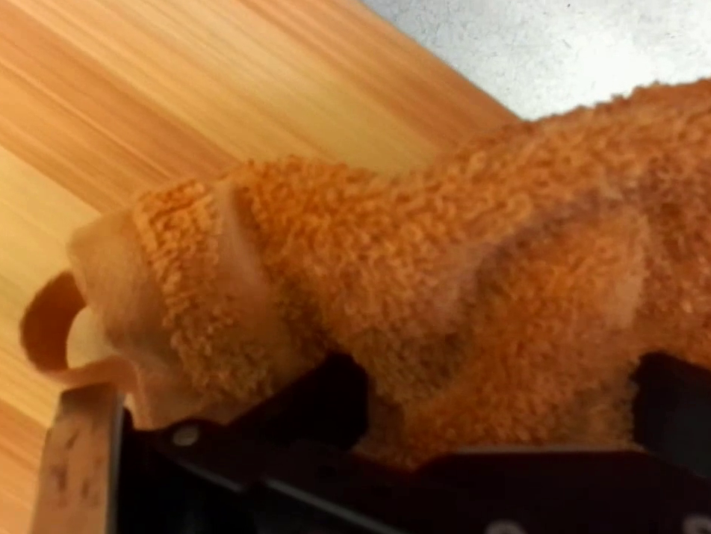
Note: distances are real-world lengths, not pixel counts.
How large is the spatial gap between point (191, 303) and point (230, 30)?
65mm

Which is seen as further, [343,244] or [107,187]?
[107,187]

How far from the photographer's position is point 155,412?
0.129 meters

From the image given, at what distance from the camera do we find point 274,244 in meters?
0.119

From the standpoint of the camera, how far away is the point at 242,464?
0.090 metres

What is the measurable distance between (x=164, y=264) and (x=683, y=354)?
0.114m

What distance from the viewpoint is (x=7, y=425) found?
0.510 ft

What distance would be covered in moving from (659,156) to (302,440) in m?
0.086

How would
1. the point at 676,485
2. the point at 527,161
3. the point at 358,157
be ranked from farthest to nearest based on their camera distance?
1. the point at 358,157
2. the point at 527,161
3. the point at 676,485

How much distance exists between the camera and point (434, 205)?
109 mm

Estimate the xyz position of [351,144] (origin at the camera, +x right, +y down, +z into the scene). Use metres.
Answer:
(-0.001, -0.030, 0.133)

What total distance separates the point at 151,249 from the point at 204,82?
1.75 inches

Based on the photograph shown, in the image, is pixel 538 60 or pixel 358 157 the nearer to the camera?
pixel 358 157

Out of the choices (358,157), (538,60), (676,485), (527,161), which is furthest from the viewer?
(538,60)

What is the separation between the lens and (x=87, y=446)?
0.295 ft

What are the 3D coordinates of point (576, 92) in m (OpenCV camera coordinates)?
(0.278, -0.220, 0.677)

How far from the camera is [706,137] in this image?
10.3 cm

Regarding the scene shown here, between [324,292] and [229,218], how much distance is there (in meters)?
0.025

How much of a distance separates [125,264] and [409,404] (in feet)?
0.224

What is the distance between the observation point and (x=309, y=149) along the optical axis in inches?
5.28

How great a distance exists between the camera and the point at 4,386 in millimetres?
153

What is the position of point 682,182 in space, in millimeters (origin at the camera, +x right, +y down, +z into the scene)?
(65, -17, 105)

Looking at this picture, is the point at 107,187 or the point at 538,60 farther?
the point at 538,60
